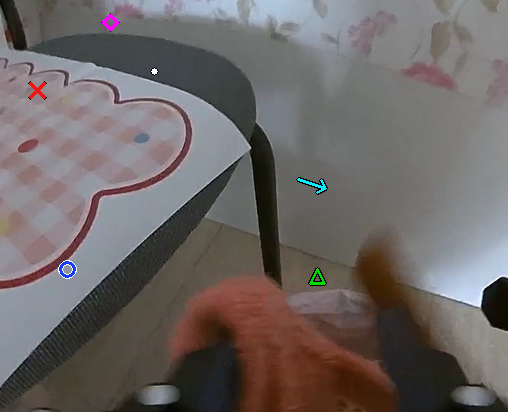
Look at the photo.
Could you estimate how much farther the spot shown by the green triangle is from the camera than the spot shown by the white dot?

approximately 46cm

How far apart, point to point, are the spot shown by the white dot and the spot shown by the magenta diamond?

approximately 44cm

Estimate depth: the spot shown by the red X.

approximately 30cm

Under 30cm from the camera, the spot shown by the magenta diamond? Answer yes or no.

no

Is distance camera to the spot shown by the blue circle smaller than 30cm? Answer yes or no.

yes

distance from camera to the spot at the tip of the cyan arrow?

approximately 68cm

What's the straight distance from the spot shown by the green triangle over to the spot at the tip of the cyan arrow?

approximately 19cm

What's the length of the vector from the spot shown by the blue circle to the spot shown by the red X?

approximately 20cm

